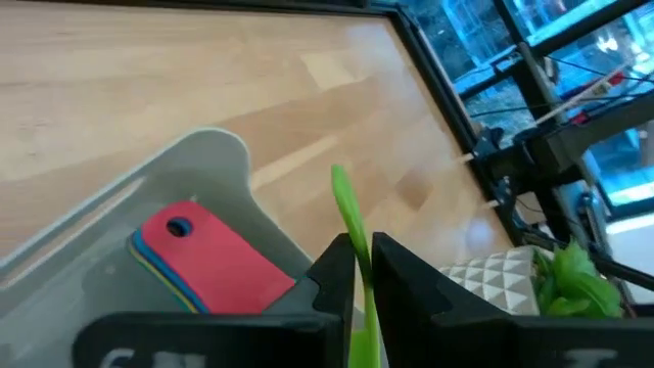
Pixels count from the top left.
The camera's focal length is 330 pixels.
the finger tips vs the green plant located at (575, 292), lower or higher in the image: higher
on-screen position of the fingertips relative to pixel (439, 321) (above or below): above
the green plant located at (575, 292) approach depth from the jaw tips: 12.1 centimetres
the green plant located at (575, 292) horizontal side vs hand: right
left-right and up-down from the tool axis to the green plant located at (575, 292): right: 18.6 centimetres and down: 11.3 centimetres
